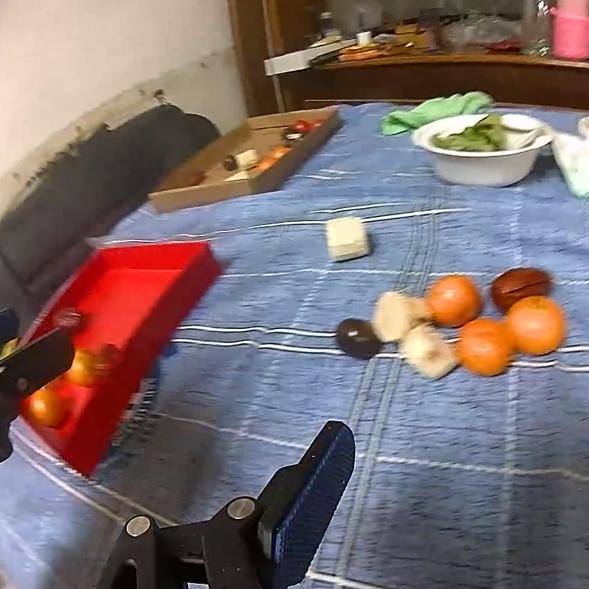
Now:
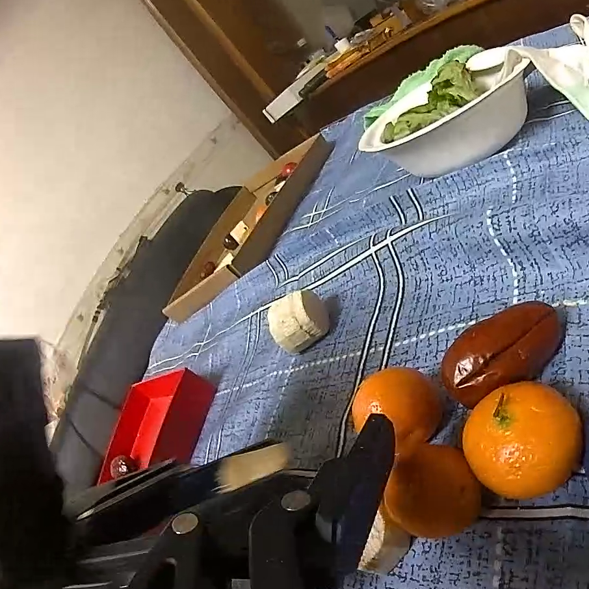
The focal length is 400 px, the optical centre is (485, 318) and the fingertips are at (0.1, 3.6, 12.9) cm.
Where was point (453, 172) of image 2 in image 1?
[473, 187]
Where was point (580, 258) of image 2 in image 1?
[563, 259]
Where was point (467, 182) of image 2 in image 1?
[485, 197]
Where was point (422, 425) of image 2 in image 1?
[473, 310]
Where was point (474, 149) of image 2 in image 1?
[493, 178]
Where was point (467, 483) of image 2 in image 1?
[509, 336]
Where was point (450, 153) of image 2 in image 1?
[480, 175]
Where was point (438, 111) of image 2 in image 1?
[477, 143]
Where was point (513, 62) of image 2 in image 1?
[537, 134]
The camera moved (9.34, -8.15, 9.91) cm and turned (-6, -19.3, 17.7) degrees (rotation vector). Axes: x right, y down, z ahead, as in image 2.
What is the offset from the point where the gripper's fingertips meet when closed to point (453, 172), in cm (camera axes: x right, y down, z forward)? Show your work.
In image 1: (473, 187)
Lens distortion: small
Corrected for the turn = (473, 187) rotated by (6, 19.3, -17.7) degrees = (562, 123)
Shift in x = 562 - 453 = 109 px
Pixels from centre = 562 - 485 = 77 px
Depth = (focal length · move right - pixels from centre · move ahead) / shift = (400 · 9.34 - 77 · 9.91) / 109 = (3736 - 763.07) / 109 = 2972.93 / 109 = 27.3 cm
Right of the camera ≈ -2.3 cm
Down from the camera ≈ -10.5 cm
Offset = (right, down, depth) - fingertips = (-2.3, -10.5, 27.3) - (0.1, 3.6, 12.9) = (-2.4, -14.1, 14.4) cm
Between the fingers? no
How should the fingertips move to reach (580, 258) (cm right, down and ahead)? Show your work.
In image 1: (563, 259)
Lens distortion: small
Corrected for the turn = (563, 259) rotated by (6, 19.3, -17.7) degrees = (687, 158)
Shift in x = 687 - 580 = 107 px
Pixels from centre = 687 - 485 = 202 px
Depth = (focal length · move right - pixels from centre · move ahead) / shift = (400 · 9.34 - 202 · 9.91) / 107 = (3736 - 2001.82) / 107 = 1734.18 / 107 = 16.2 cm
Right of the camera = (x - centre x) · depth / focal length = (580 - 485) · 16.2 / 400 = 3.8 cm
Down from the camera = (y - centre y) · depth / focal length = (258 - 318) · 16.2 / 400 = -2.4 cm
Offset = (right, down, depth) - fingertips = (3.8, -2.4, 16.2) - (0.1, 3.6, 12.9) = (3.7, -6.0, 3.3) cm
Between the fingers? no
